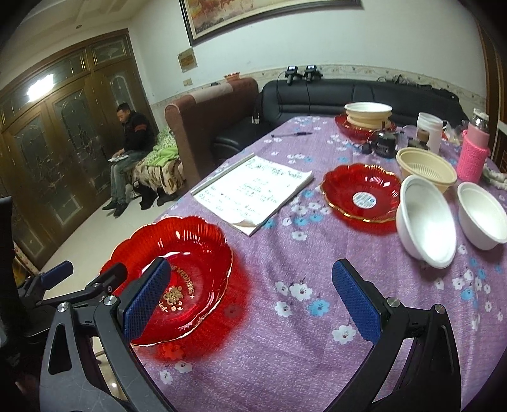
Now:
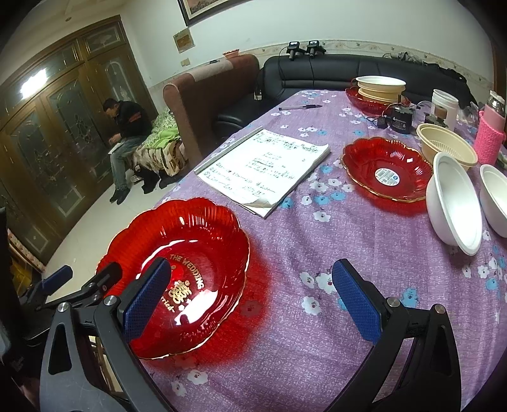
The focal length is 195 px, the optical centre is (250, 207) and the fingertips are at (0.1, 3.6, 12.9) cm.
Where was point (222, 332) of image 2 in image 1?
[207, 329]
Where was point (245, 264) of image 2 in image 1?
[228, 271]
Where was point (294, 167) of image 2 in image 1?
[279, 192]
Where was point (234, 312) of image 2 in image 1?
[218, 313]
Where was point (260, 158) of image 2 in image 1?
[250, 183]
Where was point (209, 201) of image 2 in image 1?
[202, 219]
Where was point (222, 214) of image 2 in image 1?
[213, 231]
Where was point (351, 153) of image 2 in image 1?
[331, 179]
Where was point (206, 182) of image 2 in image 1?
[200, 203]
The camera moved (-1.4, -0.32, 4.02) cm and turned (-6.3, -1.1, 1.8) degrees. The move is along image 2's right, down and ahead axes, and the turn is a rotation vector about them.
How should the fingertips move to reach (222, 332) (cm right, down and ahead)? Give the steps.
Match in image 1: (207, 329)
Lens distortion: too large to triangulate
Estimated depth ≈ 16.1 cm
Right of the camera ≈ -2.8 cm
Down from the camera ≈ 12.2 cm
From the fingertips = (right, down, depth) - fingertips = (-2.8, 12.2, 16.1) - (0.1, 3.6, 12.9) = (-2.9, 8.6, 3.2) cm
Between the fingers? no
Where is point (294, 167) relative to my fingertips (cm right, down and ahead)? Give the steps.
Match in image 1: (279, 192)
Lens distortion: too large to triangulate
Estimated depth ≈ 30.9 cm
Right of the camera ≈ 7.2 cm
Down from the camera ≈ -6.5 cm
From the fingertips = (right, down, depth) - fingertips = (7.2, -6.5, 30.9) - (0.1, 3.6, 12.9) = (7.1, -10.1, 18.0) cm
Between the fingers? no
